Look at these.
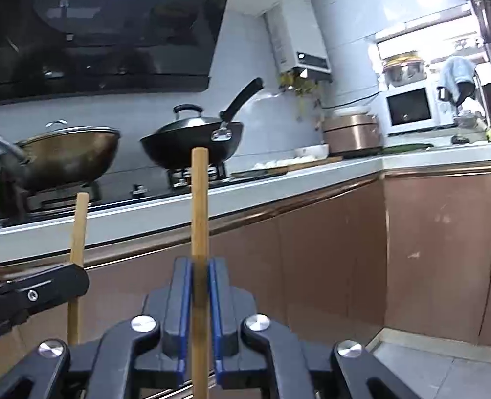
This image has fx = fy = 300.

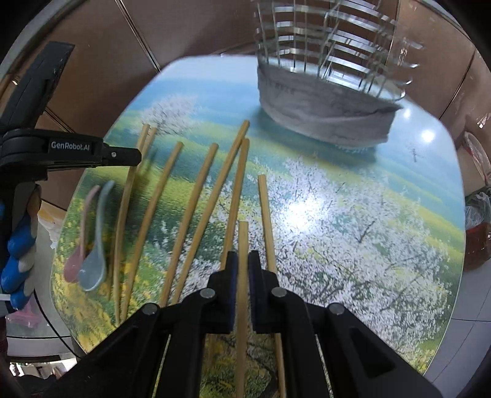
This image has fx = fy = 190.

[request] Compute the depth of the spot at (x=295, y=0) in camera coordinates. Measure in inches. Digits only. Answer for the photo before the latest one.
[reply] 55.1
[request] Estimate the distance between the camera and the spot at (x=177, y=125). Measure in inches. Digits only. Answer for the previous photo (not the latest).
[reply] 30.3
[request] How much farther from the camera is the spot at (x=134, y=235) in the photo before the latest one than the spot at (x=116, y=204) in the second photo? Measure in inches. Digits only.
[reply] 10.3
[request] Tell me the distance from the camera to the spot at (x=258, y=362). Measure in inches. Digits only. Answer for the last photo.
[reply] 4.9
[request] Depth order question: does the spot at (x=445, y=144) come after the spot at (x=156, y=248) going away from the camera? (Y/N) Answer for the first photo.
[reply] Y
